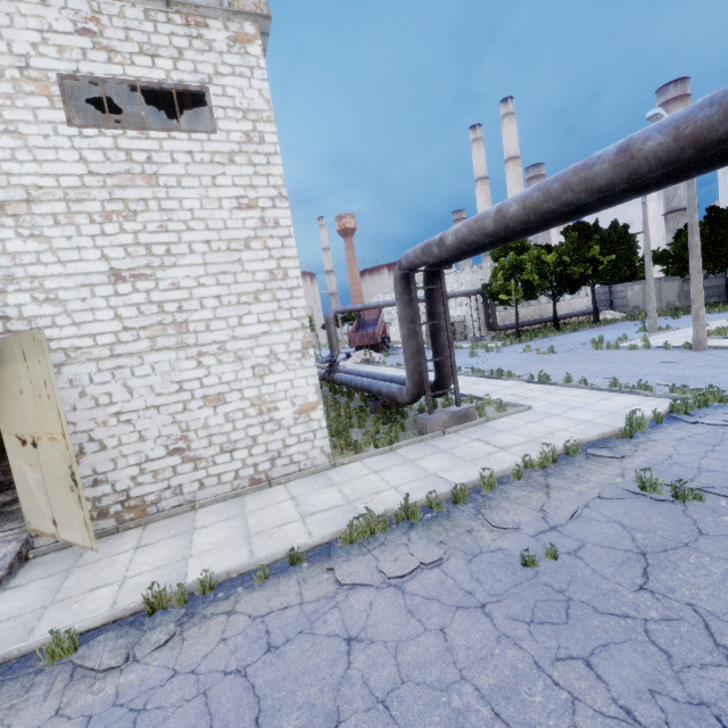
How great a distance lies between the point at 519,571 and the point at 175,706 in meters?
4.17

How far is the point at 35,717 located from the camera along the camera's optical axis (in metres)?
3.80

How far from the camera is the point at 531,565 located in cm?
476

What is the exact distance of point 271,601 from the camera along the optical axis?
4961 mm

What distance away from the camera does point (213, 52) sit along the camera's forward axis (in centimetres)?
840

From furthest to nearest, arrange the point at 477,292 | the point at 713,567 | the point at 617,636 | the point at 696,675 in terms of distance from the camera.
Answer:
the point at 477,292, the point at 713,567, the point at 617,636, the point at 696,675

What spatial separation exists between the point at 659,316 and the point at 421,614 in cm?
4103

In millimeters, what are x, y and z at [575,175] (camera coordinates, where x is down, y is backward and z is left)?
(-2713, -5246, -3041)

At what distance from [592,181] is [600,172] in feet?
0.49

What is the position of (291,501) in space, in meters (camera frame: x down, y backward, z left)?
(2.97, -7.88, 1.56)

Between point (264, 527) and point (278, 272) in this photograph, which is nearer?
point (264, 527)

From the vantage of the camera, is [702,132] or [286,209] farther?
[286,209]

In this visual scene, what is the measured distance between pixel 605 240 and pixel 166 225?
130 feet

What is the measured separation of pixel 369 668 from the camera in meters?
3.77

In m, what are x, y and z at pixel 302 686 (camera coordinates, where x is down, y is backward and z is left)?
(3.27, -3.69, 0.63)

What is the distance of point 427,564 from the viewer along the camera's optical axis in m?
5.16

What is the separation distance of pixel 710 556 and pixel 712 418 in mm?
6048

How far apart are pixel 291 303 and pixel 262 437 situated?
348 cm

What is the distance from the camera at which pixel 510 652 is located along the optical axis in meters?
3.71

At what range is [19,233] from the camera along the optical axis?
724 cm

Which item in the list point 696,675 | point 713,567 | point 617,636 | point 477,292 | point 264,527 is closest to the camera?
point 696,675

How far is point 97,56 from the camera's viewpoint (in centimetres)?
759
